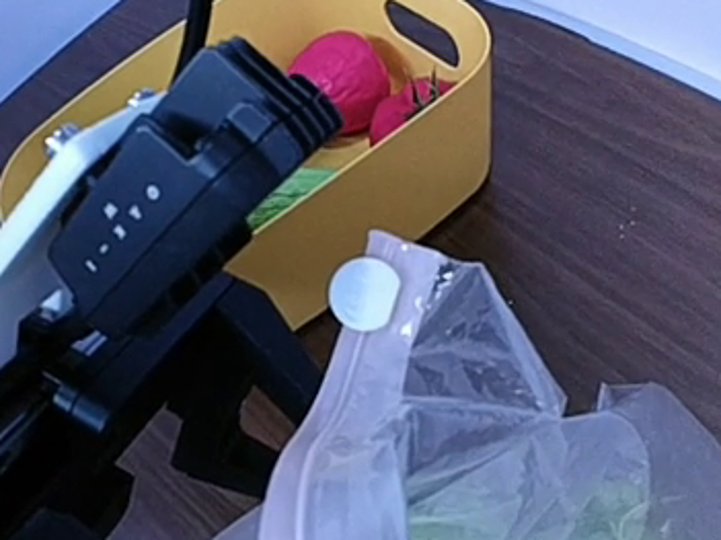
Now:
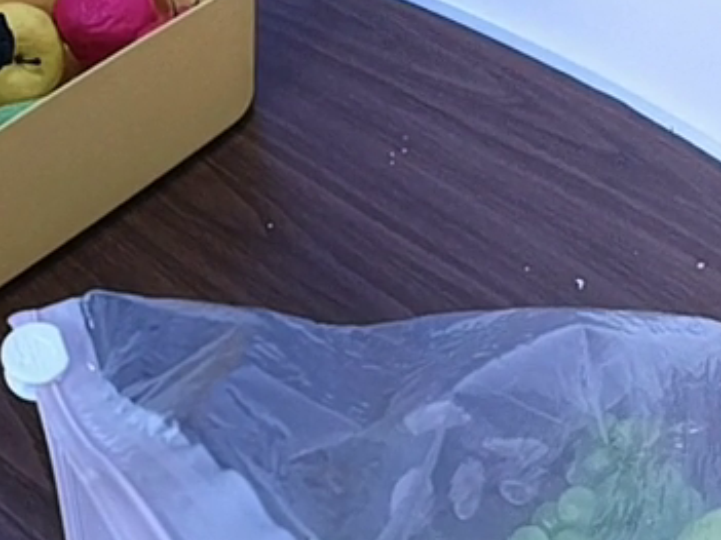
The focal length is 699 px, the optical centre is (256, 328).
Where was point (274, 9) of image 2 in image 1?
[497, 68]
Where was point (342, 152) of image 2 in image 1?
[574, 226]
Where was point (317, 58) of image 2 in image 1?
[544, 123]
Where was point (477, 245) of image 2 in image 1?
[702, 322]
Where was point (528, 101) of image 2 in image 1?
out of view
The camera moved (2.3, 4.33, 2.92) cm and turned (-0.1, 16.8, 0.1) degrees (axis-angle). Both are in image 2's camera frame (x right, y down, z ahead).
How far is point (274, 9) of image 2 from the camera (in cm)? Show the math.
Match in image 1: (497, 68)
Lens distortion: too large to triangulate
Depth by eye ≈ 50.7 cm
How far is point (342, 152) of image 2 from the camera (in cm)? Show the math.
Match in image 1: (574, 226)
Lens distortion: too large to triangulate
Depth by eye ≈ 42.6 cm
